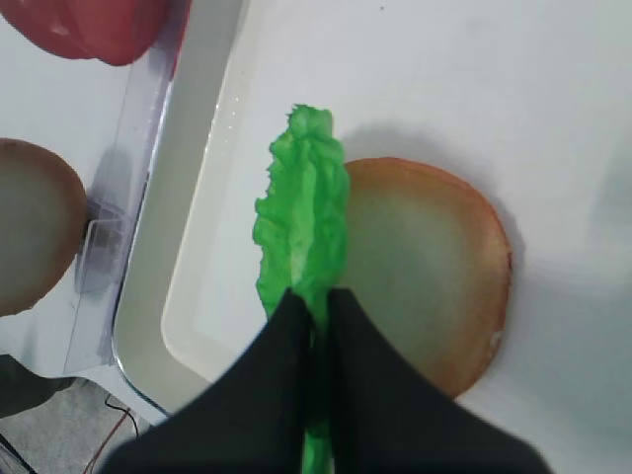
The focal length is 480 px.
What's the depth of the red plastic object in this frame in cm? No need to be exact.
about 20 cm
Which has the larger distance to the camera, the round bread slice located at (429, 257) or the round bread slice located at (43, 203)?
the round bread slice located at (43, 203)
